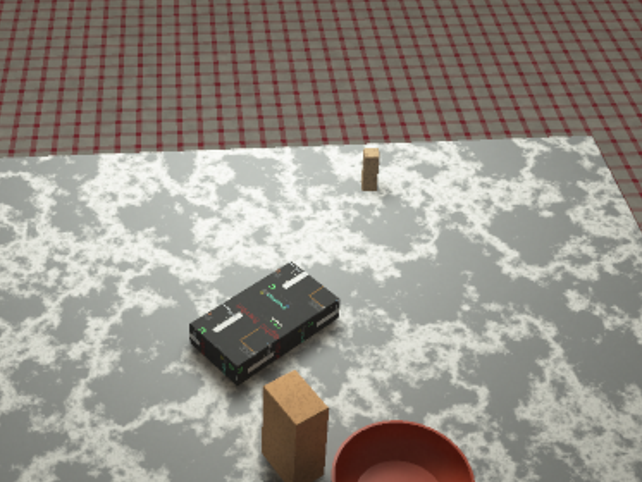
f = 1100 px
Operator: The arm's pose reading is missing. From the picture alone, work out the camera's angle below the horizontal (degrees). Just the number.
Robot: 43
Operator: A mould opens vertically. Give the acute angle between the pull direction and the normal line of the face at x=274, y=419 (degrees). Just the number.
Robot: 90
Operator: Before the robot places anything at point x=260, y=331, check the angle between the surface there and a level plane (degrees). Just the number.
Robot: 0
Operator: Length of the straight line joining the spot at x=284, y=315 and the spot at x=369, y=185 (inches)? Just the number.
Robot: 10.9
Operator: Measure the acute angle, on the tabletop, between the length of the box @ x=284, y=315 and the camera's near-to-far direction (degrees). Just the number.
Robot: 44
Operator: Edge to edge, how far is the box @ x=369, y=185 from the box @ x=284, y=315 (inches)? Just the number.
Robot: 7.5
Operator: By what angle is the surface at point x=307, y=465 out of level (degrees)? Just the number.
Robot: 90
